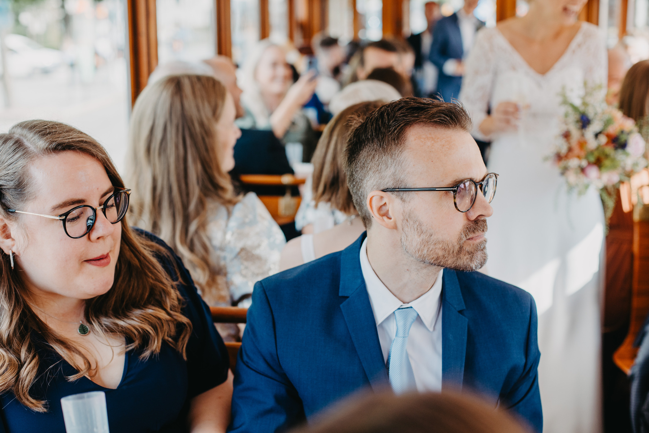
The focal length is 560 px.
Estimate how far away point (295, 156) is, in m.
4.76
